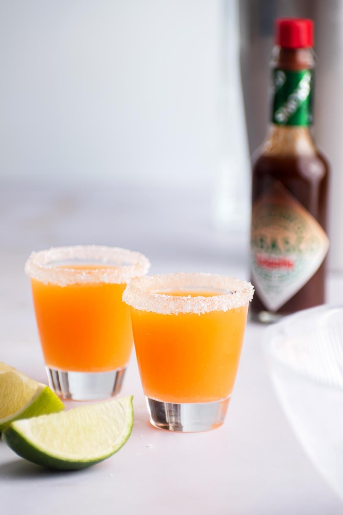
**Question:** Determine whether the diamond shaped label @ column 284, row 246 or the salt rimmed shot glass @ column 187, row 344 is closer to the camera.
**Answer:** salt rimmed shot glass

**Question:** What distance separates the salt rim @ column 187, row 304 from the bottle neck @ column 291, row 103? (Unit: cm) Digits only.
**Answer:** 15.8

**Question:** Which sits in front relative to the camera, the tabasco bottle @ column 290, row 185 or point column 47, row 430?
**Answer:** point column 47, row 430

**Question:** dist point column 39, row 278 to the diamond shaped label @ column 284, row 246? (Unit: cm) Digits only.
**Answer:** 14.3

**Question:** the red bottle cap @ column 294, row 33 vs the salt rim @ column 187, row 304, which is further away
**Answer:** red bottle cap

